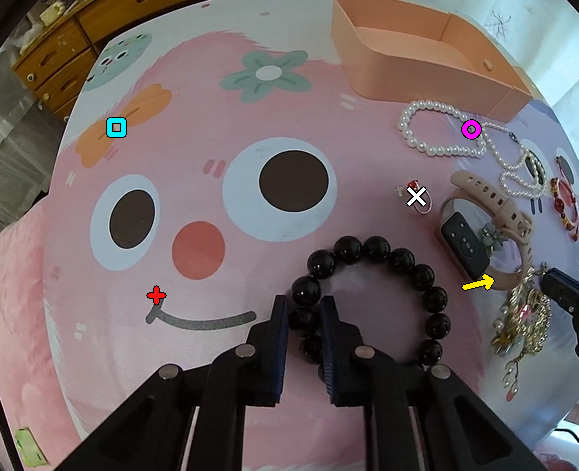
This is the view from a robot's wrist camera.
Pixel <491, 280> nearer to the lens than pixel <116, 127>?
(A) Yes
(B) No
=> A
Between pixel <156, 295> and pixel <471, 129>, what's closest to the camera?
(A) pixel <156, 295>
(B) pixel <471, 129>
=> A
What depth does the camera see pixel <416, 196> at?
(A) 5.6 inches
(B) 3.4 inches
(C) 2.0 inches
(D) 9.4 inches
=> A
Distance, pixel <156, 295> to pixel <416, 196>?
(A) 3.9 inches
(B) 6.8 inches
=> B
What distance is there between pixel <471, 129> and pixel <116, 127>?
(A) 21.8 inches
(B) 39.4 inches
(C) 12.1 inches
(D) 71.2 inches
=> C
